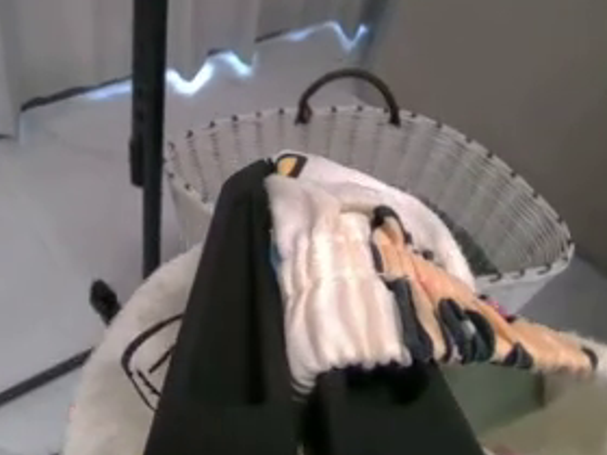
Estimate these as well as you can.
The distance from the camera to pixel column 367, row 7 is 203.9 centimeters.
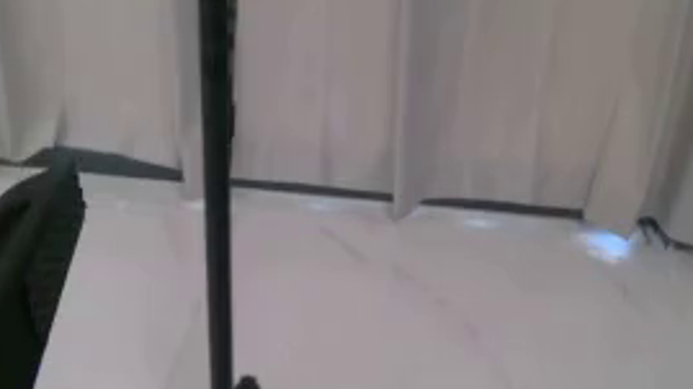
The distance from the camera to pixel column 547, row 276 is 148.3 centimeters.
